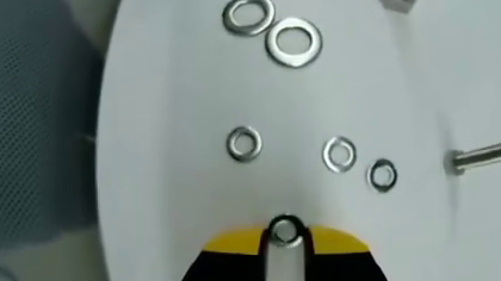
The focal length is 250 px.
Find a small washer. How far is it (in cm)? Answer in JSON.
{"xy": [295, 61], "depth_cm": 14.7}
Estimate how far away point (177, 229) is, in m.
0.123
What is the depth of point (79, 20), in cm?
15.4
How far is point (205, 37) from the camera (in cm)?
15.4
